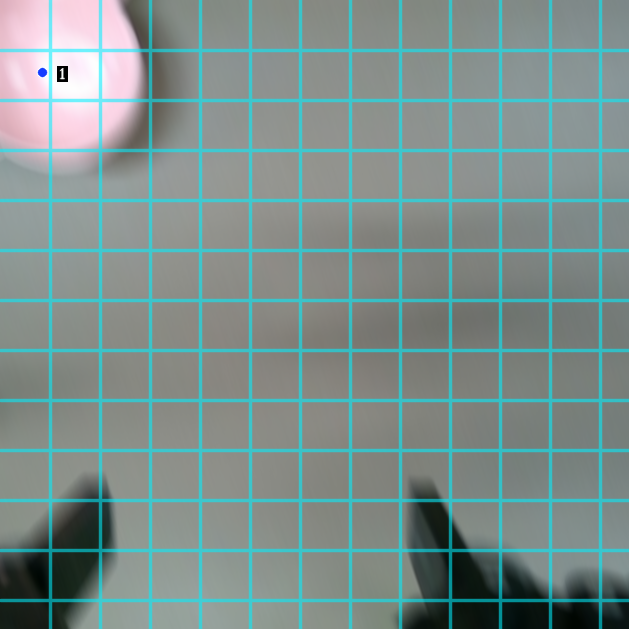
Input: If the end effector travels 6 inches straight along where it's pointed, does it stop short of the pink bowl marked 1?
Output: Yes.
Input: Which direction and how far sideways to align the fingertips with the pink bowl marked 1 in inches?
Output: left 7.6
